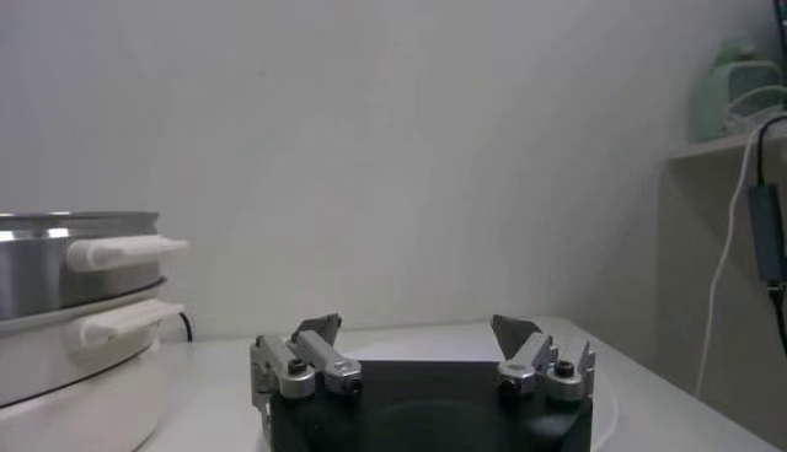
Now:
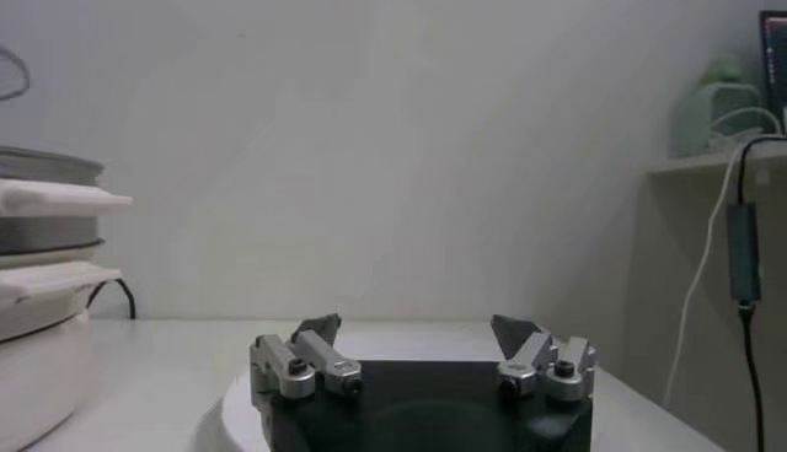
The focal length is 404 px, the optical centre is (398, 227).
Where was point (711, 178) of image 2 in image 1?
[730, 161]
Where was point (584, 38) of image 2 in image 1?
[589, 34]
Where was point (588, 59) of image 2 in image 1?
[595, 54]
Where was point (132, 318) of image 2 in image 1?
[189, 341]
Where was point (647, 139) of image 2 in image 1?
[663, 126]
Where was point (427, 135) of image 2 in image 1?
[443, 146]
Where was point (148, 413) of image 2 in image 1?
[216, 426]
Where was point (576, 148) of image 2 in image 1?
[591, 142]
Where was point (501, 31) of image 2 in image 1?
[505, 38]
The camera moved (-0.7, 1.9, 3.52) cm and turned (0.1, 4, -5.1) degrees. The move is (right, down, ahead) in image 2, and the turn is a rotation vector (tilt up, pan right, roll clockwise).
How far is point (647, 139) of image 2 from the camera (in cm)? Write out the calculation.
Same point in image 1: (663, 126)
Lens distortion: small
Corrected for the turn = (663, 126) rotated by (-0.1, -4, 5.1) degrees = (632, 153)
Shift in x = 632 − 647 = -15 px
Pixels from centre = 632 − 398 = 234 px
Depth = (focal length × move right − pixels from centre × move ahead) ÷ shift = (404 × (-0.7) − 234 × 3.52) ÷ (-15) = (-282.8 − 823.68) ÷ (-15) = -1106.48 ÷ (-15) = 73.8 cm
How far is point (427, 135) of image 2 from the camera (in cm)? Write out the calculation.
Same point in image 1: (443, 146)
Lens distortion: small
Corrected for the turn = (443, 146) rotated by (-0.1, -4, 5.1) degrees = (422, 150)
Shift in y = 150 − 135 = 15 px
Pixels from centre = 150 − 227 = -77 px
Depth = (focal length × move down − pixels from centre × move ahead) ÷ shift = (404 × 1.9 − (-77) × 3.52) ÷ 15 = (767.6 − (-271.04)) ÷ 15 = 1038.64 ÷ 15 = 69.2 cm
